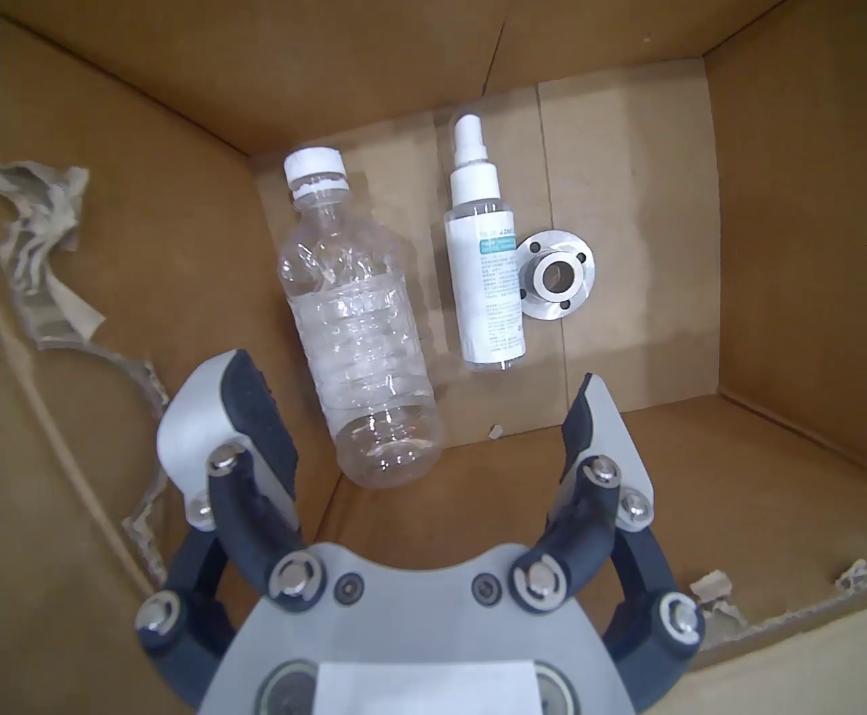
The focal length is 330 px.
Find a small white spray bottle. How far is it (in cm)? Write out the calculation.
Pixel: (479, 222)
Opposite edges: (447, 246), (515, 238)
Size in pixels = sqrt((515 - 447)^2 + (246 - 238)^2) = 68 px
Actual size ≈ 3.8 cm
Distance from the camera = focal length * actual size / size in pixels = 330 * 3.8 / 68 = 18.4 cm
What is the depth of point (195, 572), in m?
0.072
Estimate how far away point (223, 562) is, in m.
0.078
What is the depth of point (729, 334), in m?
0.211
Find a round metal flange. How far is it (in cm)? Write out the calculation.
Pixel: (555, 264)
Opposite edges: (551, 230), (562, 317)
Size in pixels = sqrt((562 - 551)^2 + (317 - 230)^2) = 88 px
Actual size ≈ 5.5 cm
Distance from the camera = focal length * actual size / size in pixels = 330 * 5.5 / 88 = 20.6 cm
